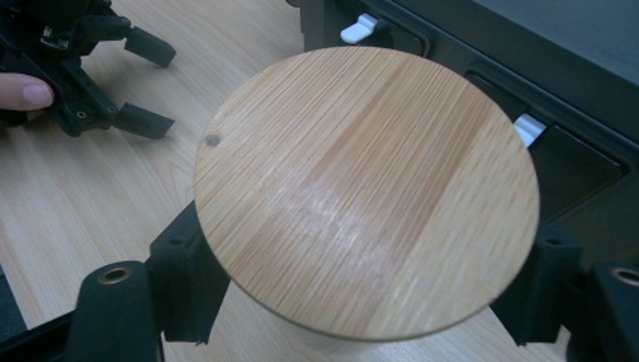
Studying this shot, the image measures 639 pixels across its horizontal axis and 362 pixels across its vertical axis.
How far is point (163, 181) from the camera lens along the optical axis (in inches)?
9.88

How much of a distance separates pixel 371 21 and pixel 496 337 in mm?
200

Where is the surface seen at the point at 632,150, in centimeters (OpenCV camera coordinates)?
(12.3, -1.3, 12.7)

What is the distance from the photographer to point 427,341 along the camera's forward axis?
194 millimetres

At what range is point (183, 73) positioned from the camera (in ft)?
1.032

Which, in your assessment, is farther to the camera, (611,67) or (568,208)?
(568,208)

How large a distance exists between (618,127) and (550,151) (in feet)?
0.084

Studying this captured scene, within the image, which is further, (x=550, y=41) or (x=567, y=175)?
(x=567, y=175)

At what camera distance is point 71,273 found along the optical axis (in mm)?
214

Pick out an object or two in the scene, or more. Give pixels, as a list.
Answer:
- round wooden lid [365,190]

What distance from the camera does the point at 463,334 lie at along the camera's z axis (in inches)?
7.74

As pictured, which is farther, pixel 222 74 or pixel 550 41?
pixel 222 74

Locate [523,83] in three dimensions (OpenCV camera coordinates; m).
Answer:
(0.091, -0.044, 0.144)

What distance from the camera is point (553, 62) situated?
13.1 cm

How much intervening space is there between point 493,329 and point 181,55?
1.157 ft

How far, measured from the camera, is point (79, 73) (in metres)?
0.225

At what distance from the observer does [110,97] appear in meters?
0.297

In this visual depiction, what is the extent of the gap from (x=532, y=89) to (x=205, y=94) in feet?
0.838
